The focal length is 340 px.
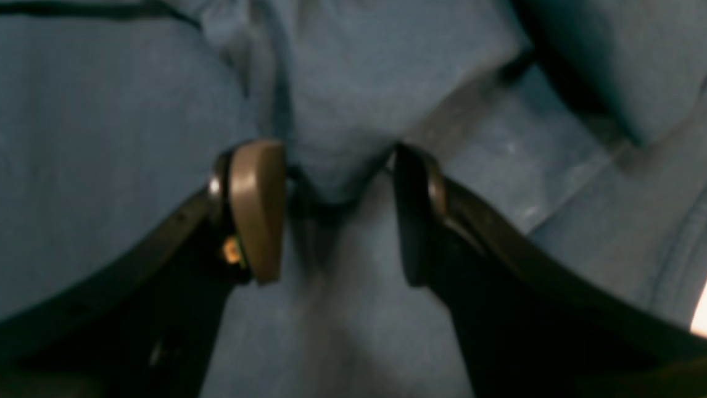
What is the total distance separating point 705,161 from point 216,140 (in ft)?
0.535

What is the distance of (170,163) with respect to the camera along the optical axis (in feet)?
0.374

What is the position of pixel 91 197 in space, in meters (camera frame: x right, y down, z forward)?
(-0.090, 0.000, 0.112)

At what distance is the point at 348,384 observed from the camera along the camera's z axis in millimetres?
142

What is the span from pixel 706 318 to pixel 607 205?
9.0cm

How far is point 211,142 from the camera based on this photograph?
0.114m

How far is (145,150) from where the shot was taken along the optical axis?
0.373 feet

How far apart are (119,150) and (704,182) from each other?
19.7cm

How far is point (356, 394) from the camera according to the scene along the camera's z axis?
5.62 inches

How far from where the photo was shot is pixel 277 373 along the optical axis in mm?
139

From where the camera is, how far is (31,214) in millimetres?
111

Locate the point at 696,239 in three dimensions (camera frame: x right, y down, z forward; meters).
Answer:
(0.113, 0.013, 0.115)

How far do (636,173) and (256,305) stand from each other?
0.140m

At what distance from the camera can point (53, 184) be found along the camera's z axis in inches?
4.38

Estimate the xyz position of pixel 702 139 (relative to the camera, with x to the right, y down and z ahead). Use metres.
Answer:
(0.115, -0.020, 0.115)

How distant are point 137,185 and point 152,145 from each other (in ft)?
0.047

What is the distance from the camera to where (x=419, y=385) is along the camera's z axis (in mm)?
140
